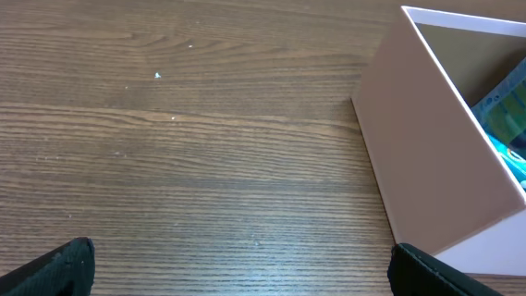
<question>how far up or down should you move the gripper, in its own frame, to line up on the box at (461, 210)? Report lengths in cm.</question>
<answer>You'd move 3.5 cm down.</answer>
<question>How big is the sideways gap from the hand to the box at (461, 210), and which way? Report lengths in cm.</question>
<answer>About 12.5 cm to the right, I think.</answer>
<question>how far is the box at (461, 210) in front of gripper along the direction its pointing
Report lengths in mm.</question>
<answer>67 mm in the pointing direction.</answer>
